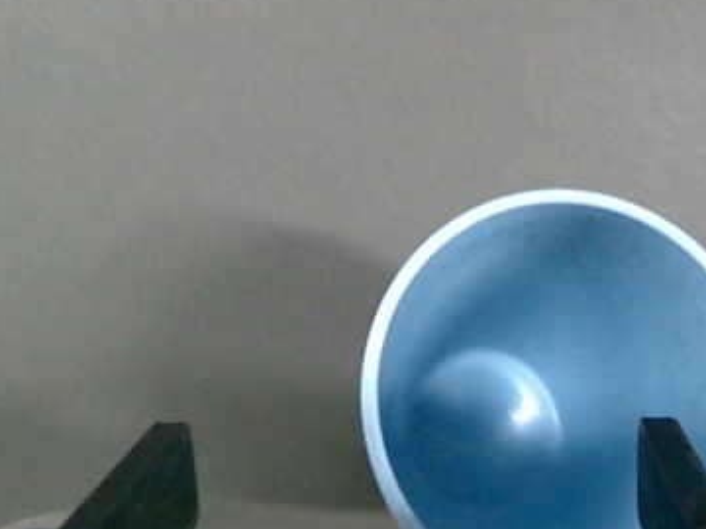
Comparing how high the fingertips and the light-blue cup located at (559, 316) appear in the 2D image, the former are lower.
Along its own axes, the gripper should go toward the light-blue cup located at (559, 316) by 35 mm right and 24 mm up.
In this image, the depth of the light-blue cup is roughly 199 mm.
